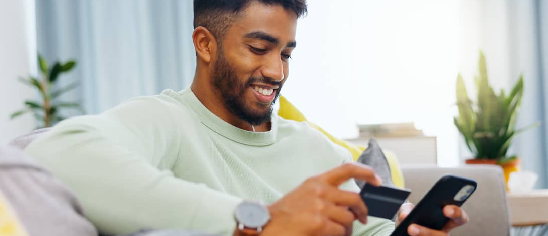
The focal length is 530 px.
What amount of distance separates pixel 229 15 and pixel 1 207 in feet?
2.52

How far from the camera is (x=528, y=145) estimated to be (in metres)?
3.54

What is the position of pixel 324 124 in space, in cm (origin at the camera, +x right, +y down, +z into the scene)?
(35, 4, 366)

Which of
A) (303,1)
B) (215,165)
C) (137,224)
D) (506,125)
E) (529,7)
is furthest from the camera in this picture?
(529,7)

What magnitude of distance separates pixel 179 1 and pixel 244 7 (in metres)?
2.69

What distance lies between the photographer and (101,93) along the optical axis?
3683mm

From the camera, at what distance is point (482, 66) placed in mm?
2817

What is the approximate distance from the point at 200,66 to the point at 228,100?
126 millimetres

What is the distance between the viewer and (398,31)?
12.2 ft

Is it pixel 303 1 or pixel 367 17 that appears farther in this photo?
pixel 367 17

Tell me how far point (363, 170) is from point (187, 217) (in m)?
0.22

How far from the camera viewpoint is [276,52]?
3.70 ft

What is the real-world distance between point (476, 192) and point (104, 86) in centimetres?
268

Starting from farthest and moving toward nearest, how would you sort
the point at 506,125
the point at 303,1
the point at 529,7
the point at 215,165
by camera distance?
the point at 529,7 > the point at 506,125 > the point at 303,1 > the point at 215,165

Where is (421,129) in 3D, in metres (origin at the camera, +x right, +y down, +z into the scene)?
(0.79, 0.06, 2.84)

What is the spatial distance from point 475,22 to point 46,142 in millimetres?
3491

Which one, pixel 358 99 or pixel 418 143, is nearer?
pixel 418 143

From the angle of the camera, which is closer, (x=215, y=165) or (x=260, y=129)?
(x=215, y=165)

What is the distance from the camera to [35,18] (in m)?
3.68

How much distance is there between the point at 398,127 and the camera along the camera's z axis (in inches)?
110

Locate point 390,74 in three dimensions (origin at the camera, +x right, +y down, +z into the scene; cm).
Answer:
(82, -31, 369)

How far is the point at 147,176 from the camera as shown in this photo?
0.62 meters

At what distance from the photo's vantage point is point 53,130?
2.28 ft
